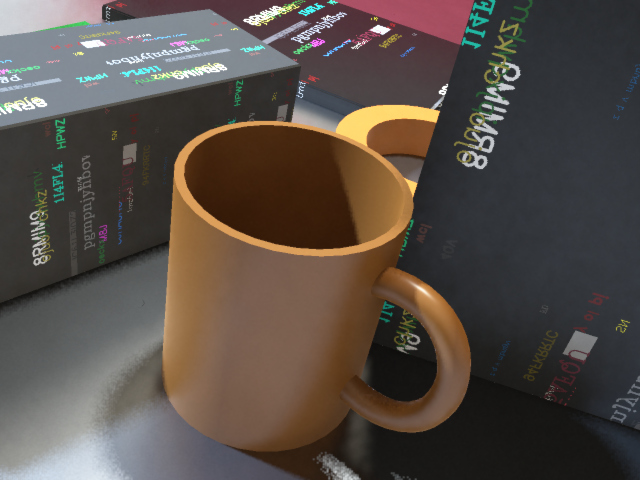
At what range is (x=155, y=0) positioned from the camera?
0.53 m

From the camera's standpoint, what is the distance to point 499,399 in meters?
0.28

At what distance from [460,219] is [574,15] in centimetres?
7.8

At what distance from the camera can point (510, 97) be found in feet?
0.72

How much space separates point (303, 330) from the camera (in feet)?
0.68

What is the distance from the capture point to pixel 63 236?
10.86 inches

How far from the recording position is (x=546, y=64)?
8.32 inches

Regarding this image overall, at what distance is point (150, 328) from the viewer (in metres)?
0.28

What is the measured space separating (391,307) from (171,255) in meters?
0.10

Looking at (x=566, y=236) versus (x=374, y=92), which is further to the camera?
(x=374, y=92)

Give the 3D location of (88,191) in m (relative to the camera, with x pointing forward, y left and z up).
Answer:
(0.272, 0.090, 0.019)

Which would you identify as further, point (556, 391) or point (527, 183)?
point (556, 391)

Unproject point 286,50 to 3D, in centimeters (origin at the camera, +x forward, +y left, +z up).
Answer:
(49.8, 2.4, 13.5)

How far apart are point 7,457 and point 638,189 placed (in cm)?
21.9

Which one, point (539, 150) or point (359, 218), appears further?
point (359, 218)

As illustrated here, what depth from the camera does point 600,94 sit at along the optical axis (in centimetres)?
21.2

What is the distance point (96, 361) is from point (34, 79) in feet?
0.35

